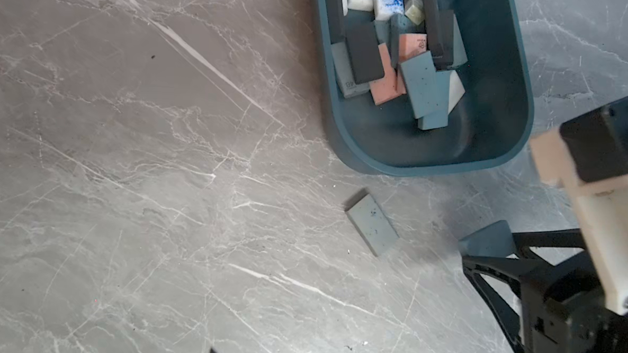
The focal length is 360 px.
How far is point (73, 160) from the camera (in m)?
0.265
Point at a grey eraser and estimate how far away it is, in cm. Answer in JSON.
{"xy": [367, 216], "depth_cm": 29.5}
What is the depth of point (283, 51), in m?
0.311
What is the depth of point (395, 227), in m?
0.309
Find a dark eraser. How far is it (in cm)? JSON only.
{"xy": [339, 13], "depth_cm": 29.5}
